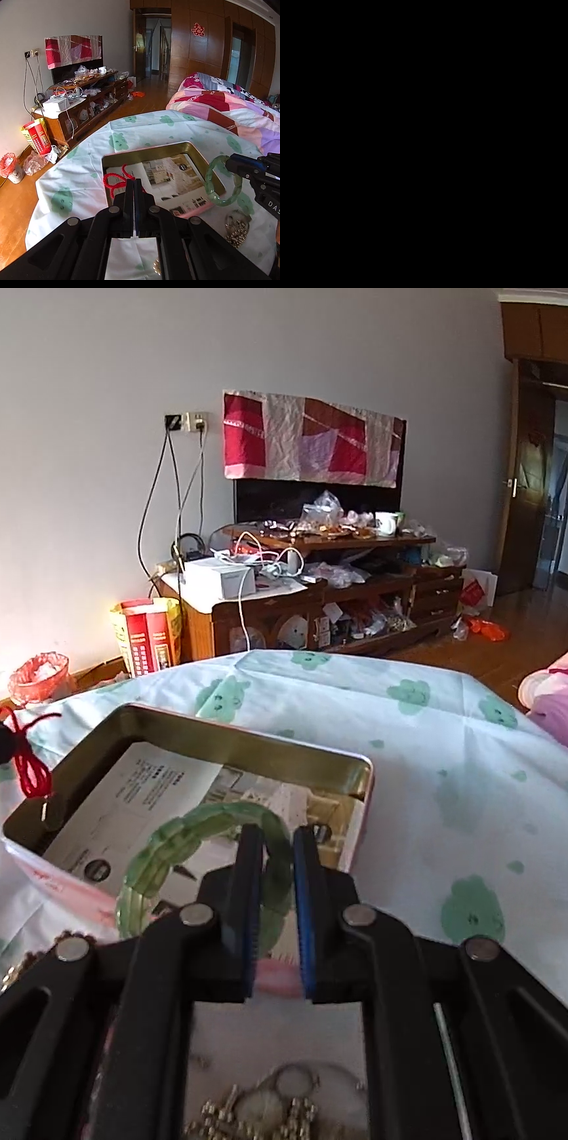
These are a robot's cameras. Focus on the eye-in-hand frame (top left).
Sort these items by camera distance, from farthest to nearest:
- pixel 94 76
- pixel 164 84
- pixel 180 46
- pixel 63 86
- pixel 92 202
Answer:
pixel 164 84 → pixel 180 46 → pixel 94 76 → pixel 63 86 → pixel 92 202

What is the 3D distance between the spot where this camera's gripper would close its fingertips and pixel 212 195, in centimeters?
11.2

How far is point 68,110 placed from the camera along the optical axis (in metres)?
1.00

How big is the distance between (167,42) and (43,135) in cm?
414.0

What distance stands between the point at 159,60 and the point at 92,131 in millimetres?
4342

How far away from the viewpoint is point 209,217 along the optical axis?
18.6 cm

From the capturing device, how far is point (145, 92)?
8.555ft

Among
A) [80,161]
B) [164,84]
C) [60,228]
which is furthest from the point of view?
[164,84]

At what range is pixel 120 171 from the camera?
264 millimetres

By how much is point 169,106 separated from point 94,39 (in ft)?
4.56

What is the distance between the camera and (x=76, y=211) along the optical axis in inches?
7.02

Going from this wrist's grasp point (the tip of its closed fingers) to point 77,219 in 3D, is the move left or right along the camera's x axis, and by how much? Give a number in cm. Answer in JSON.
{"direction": "left", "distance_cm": 2.8}

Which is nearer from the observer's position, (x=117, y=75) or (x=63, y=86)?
(x=63, y=86)

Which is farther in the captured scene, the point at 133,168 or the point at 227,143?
the point at 227,143

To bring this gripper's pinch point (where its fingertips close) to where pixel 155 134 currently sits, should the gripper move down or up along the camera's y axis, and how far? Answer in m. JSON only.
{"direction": "up", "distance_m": 0.059}

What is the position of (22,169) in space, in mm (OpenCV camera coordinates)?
(-1089, 252, 844)

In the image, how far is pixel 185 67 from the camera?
100.09 inches

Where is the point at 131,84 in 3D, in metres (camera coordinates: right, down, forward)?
(-0.168, -1.154, 2.584)

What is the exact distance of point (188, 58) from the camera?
2.39 m

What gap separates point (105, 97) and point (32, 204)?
1.45m

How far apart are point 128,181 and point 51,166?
1.18 metres

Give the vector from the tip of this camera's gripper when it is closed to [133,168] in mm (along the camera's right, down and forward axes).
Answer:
(-4, 16, 146)

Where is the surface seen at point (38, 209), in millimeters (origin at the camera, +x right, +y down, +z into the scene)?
(-192, 131, 171)

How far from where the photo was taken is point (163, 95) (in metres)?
2.54

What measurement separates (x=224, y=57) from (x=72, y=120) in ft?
10.07

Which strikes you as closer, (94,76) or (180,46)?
(94,76)

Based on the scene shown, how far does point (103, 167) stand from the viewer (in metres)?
0.24
